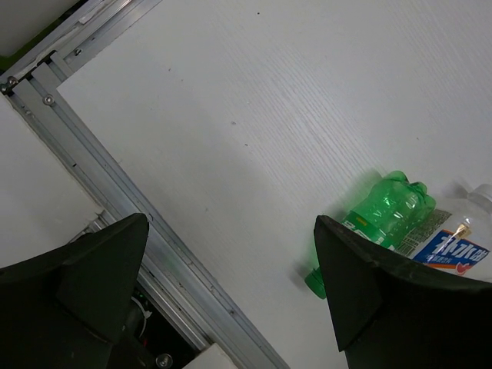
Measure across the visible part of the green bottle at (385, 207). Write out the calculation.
Physical size ≈ 5.6 cm
Edges: (370, 192), (410, 230)
Size in pixels = √((410 − 370)² + (230 − 192)²) = 55 px
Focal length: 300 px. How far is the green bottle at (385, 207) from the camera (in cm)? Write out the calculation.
Distance = focal length × physical size / size in pixels = 300 × 5.6 / 55 = 30.5 cm
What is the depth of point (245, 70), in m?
0.340
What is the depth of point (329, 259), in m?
0.125
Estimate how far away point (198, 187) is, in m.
0.351
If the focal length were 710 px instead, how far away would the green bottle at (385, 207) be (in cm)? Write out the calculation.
Distance = focal length × physical size / size in pixels = 710 × 5.6 / 55 = 72.3 cm
